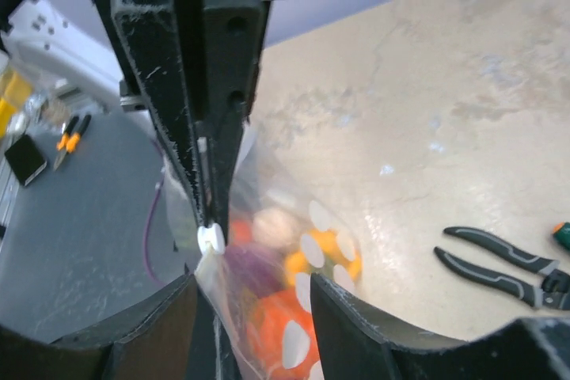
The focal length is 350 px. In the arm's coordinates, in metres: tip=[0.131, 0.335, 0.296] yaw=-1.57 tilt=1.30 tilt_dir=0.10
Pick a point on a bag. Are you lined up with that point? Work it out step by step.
Bag: pixel (263, 300)
Spot straight below the gripper: (295, 317)
Offset right in the picture: about -0.014 m
Offset up in the picture: about 0.007 m
Picture right, in the arm's axes = (cos(yaw), sin(yaw)) = (cos(-1.57), sin(-1.57)) = (0.001, -1.000)
Picture up, in the arm's axes = (-sin(yaw), cos(yaw)) = (1.000, 0.001)
Move = offset right * picture right + offset up * picture up = -0.014 * (0.001, -1.000) + 0.007 * (1.000, 0.001) = (0.007, 0.014) m
New position = tip + move = (0.131, 0.335) + (0.007, 0.014) = (0.138, 0.349) m
Distance to move = sqrt(0.007^2 + 0.014^2) = 0.016 m
Lined up (within 0.02 m)? 0.016 < 0.02, so yes
